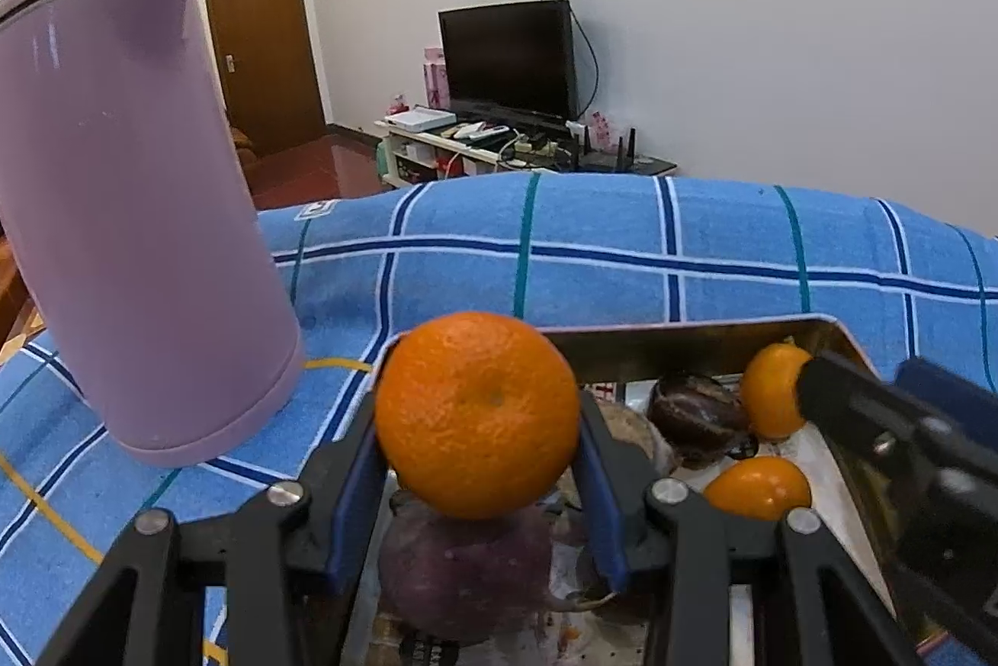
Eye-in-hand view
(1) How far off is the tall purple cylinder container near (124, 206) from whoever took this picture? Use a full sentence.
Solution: The camera is separated from the tall purple cylinder container near (124, 206) by 0.139 m.
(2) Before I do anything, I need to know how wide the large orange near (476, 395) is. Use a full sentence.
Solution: Width-wise, the large orange near (476, 395) comes in at 0.044 m.
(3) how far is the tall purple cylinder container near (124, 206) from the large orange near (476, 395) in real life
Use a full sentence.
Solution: The direct distance between the large orange near (476, 395) and the tall purple cylinder container near (124, 206) works out to 0.153 m.
